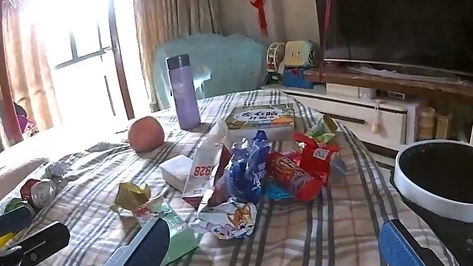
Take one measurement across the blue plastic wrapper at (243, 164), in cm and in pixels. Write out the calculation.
Actual size ~ 4.5 cm
Endpoints: (230, 162), (265, 168)
Size in pixels = sqrt((265 - 230)**2 + (168 - 162)**2) = 36 px
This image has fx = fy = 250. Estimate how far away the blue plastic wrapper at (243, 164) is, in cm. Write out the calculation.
Depth = focal length * actual size / size in pixels = 250 * 4.5 / 36 = 31.2 cm
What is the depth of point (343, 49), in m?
1.52
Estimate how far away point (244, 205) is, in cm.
27.3
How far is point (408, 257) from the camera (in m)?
0.08
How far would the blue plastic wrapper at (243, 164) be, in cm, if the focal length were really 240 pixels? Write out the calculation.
Depth = focal length * actual size / size in pixels = 240 * 4.5 / 36 = 30.0 cm
